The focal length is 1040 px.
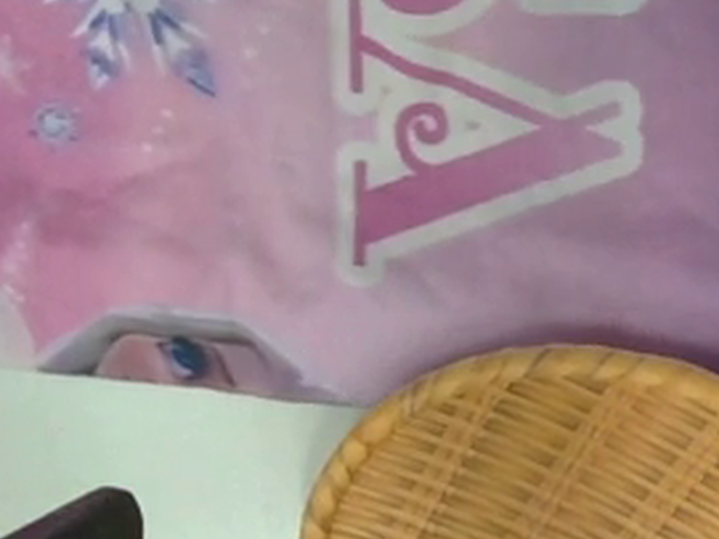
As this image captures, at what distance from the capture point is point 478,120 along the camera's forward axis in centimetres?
25.9

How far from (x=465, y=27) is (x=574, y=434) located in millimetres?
106

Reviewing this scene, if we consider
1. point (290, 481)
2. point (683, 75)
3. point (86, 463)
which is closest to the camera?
point (683, 75)

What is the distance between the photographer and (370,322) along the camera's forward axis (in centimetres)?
28.8

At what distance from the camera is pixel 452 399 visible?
27.3cm

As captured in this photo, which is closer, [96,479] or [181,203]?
[181,203]

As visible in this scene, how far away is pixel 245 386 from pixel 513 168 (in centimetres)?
10.8

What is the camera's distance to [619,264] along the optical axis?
10.14 inches

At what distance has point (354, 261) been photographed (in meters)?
0.283

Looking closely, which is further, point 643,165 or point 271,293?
point 271,293

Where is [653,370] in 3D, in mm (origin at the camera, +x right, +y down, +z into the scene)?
(72, 25, 249)

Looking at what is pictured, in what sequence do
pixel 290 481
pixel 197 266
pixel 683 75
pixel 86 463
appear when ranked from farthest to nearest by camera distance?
1. pixel 86 463
2. pixel 290 481
3. pixel 197 266
4. pixel 683 75

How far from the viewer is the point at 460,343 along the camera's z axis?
0.281 meters

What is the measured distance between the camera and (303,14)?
0.865 feet

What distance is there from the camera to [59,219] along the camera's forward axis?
311 mm

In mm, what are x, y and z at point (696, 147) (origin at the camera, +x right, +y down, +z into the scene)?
(79, -29, 241)

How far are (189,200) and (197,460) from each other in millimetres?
89

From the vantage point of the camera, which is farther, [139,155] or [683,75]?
[139,155]

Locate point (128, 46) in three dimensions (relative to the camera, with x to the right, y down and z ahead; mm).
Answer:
(-60, -58, 286)

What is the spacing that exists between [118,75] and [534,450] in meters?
0.150

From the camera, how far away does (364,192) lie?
0.905 ft

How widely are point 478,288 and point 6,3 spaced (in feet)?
0.482

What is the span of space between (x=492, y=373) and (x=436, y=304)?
25mm
